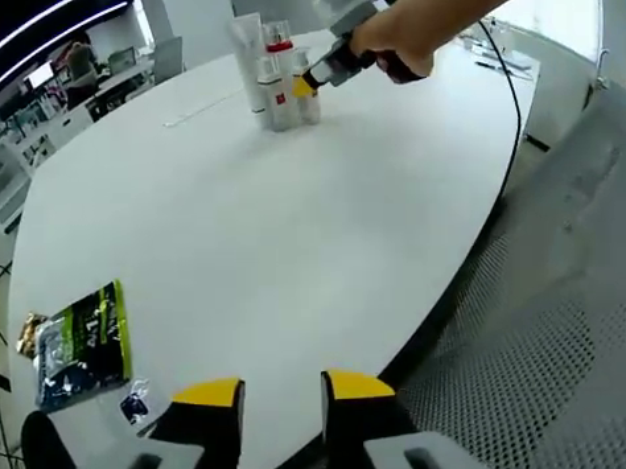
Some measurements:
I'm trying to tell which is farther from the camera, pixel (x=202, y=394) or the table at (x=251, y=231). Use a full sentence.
Of pixel (x=202, y=394) and the table at (x=251, y=231), the camera is farther from the table at (x=251, y=231).
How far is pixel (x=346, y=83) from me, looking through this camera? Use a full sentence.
The camera is separated from pixel (x=346, y=83) by 537 mm.
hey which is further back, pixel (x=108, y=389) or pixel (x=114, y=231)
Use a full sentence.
Measured from the camera, the farther of pixel (x=108, y=389) and pixel (x=114, y=231) is pixel (x=114, y=231).
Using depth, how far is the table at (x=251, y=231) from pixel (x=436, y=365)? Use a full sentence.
The distance separating the table at (x=251, y=231) and pixel (x=436, y=365) is roughly 206 mm.
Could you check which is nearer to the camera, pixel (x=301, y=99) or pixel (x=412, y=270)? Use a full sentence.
Checking pixel (x=301, y=99) against pixel (x=412, y=270), the one with less depth is pixel (x=412, y=270).
